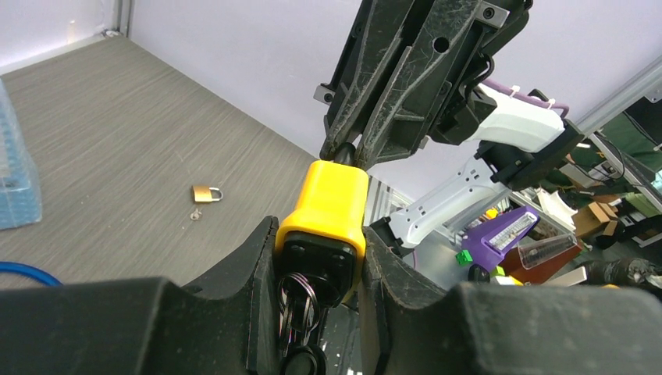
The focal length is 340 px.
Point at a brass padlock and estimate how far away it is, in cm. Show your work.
Position in the image: (203, 191)
Edge pixels: (192, 194), (222, 194)
Size in the image = 222 - 192 = 30 px
True size ≈ 5.8 cm
Depth = focal length × true size / size in the image = 340 × 5.8 / 30 = 65.7 cm
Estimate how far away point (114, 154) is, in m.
0.604
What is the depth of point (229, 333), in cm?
6.1
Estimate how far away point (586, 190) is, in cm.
97.6
